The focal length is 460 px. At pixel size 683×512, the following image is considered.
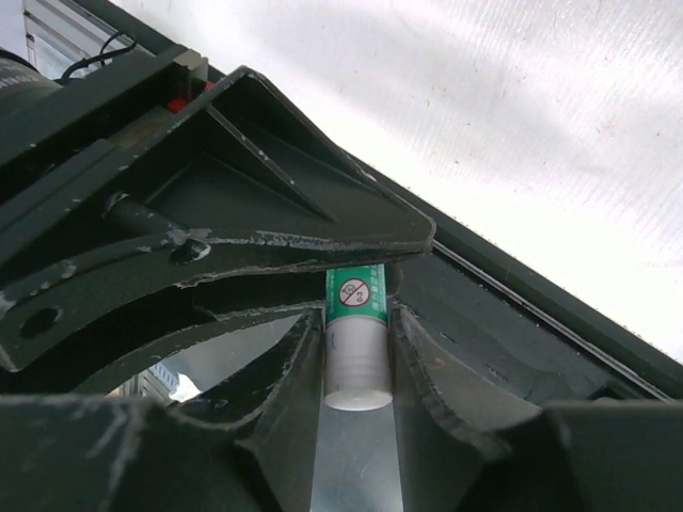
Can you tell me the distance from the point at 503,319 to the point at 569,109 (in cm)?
16.8

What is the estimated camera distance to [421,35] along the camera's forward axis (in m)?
0.331

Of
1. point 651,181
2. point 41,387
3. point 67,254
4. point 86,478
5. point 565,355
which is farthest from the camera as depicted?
point 565,355

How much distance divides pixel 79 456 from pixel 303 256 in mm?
102

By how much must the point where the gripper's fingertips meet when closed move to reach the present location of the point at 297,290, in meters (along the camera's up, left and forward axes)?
(0.007, 0.020, 0.008)

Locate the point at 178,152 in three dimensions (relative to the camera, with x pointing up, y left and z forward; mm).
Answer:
(29, 45, 129)

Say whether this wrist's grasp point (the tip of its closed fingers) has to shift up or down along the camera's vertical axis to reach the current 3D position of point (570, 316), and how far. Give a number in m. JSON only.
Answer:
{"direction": "down", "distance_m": 0.026}

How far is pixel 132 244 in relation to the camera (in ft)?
0.336

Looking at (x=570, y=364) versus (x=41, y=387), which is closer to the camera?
(x=41, y=387)

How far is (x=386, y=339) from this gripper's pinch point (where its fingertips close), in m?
0.020

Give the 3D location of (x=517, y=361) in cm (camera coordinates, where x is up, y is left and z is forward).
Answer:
(-8.7, -14.5, 37.4)

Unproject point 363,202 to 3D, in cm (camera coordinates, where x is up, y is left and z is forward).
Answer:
(1.7, -0.7, 15.0)

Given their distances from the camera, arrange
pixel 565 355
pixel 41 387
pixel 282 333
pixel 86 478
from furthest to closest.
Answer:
pixel 282 333
pixel 565 355
pixel 41 387
pixel 86 478

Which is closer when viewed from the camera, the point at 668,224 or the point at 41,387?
the point at 41,387

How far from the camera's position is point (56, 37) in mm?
623

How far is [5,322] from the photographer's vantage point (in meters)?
0.087

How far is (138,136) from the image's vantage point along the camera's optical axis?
4.98 inches

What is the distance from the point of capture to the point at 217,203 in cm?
13.1

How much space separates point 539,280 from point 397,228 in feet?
0.773

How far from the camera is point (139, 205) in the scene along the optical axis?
0.111 m

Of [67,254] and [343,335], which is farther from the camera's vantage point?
[343,335]

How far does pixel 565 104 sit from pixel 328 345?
0.249m

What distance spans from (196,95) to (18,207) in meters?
0.067

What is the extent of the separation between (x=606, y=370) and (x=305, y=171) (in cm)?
30.3

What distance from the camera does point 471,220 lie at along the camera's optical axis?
35.5cm

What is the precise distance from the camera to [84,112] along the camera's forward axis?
115mm

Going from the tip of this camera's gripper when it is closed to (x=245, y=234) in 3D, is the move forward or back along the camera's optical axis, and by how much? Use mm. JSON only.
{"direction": "back", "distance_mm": 29}
